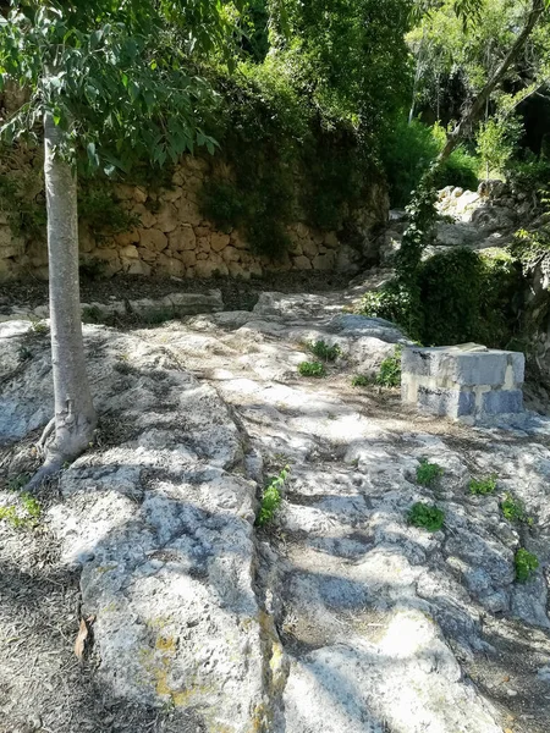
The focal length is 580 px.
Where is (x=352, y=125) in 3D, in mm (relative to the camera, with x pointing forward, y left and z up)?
(11977, -1607, 4998)

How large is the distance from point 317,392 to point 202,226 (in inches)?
217

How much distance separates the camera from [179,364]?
471 cm

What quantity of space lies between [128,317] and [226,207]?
3.09m

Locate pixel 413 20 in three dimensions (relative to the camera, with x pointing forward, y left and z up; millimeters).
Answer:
(9133, -2190, 5471)

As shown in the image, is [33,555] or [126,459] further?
[126,459]

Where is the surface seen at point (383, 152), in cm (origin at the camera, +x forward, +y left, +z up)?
(1412, -264, 523)

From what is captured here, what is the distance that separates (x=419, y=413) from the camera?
202 inches

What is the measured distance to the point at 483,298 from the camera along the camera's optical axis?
10930 mm

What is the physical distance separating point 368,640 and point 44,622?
1359mm

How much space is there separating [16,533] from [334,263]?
10114 mm

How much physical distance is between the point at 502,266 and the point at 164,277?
6.43 metres

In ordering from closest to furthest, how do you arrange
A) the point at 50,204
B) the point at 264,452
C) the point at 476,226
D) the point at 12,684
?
1. the point at 12,684
2. the point at 50,204
3. the point at 264,452
4. the point at 476,226

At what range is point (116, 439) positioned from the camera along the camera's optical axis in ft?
11.5

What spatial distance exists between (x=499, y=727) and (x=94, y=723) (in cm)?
145

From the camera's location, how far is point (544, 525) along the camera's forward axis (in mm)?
3824

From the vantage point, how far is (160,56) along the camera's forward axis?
9.97ft

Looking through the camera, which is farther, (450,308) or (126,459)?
(450,308)

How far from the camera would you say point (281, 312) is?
29.2 feet

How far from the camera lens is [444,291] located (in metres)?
10.4

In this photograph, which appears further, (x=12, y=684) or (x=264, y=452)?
(x=264, y=452)

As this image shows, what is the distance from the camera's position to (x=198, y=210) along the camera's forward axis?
9820 millimetres

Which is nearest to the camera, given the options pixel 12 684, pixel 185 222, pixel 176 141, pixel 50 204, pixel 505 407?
pixel 12 684
